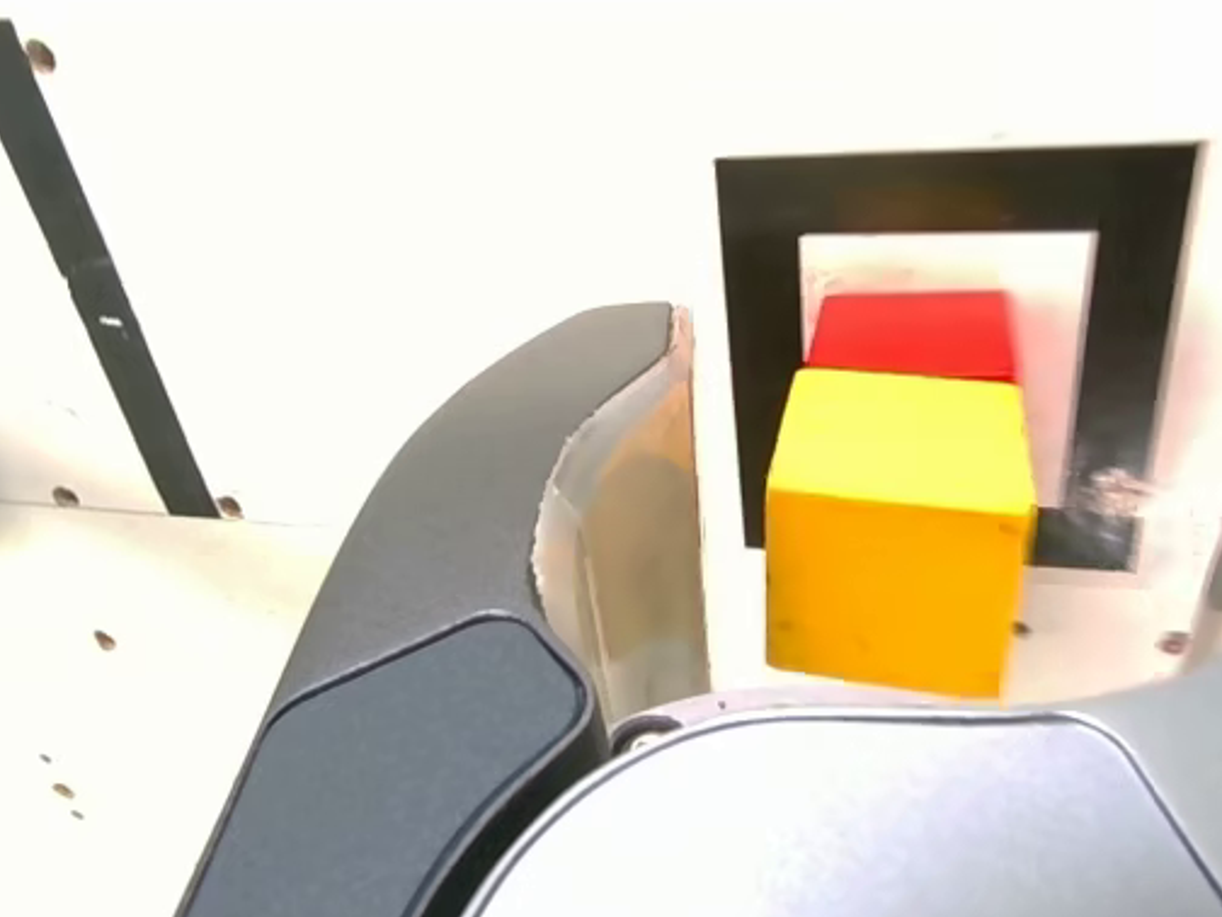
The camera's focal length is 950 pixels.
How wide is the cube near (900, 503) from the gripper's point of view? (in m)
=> About 0.040 metres.
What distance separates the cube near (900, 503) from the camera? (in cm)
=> About 14.5 centimetres.
